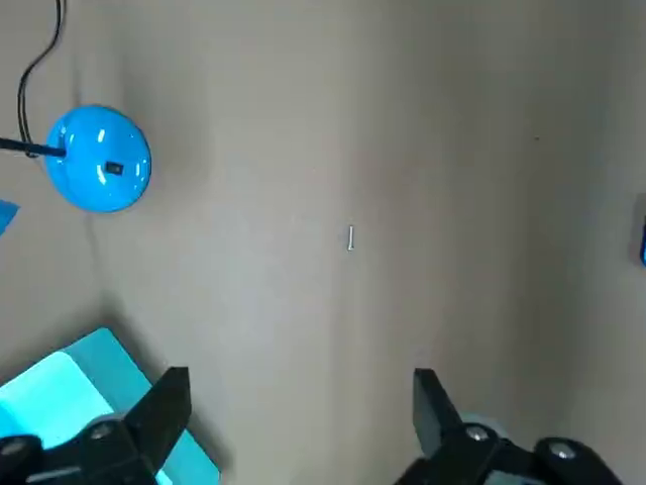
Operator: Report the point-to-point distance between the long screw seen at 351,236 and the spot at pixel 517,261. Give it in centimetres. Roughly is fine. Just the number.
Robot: 24
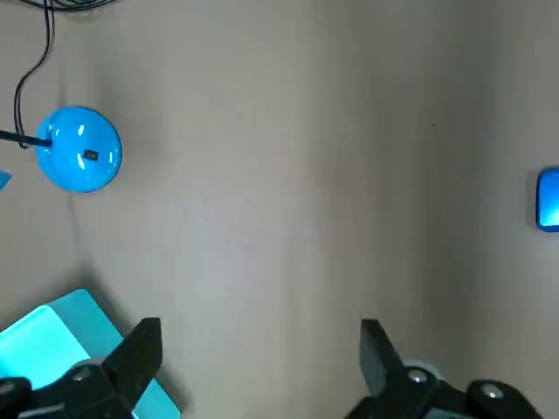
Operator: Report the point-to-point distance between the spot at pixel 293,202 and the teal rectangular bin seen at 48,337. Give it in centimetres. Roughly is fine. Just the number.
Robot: 50
